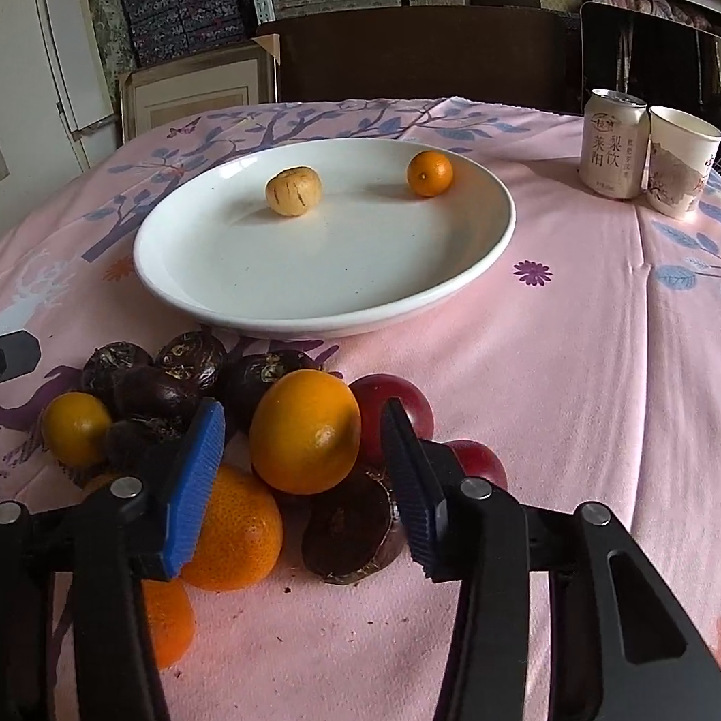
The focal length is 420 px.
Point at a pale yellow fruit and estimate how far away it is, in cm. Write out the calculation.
Position in the image: (294, 191)
Endpoints: (271, 207), (318, 176)
Apparent size = √((318 − 271)² + (207 − 176)²) = 56 px
Real size ≈ 4.3 cm
Depth = focal length × real size / apparent size = 420 × 4.3 / 56 = 32.2 cm
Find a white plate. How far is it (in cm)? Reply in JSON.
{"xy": [301, 326], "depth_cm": 17.9}
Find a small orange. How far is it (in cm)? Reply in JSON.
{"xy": [431, 174], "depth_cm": 29.6}
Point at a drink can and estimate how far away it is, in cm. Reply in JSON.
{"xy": [611, 148], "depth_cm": 26.5}
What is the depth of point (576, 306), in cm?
20.6
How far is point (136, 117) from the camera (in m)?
1.344
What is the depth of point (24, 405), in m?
0.217
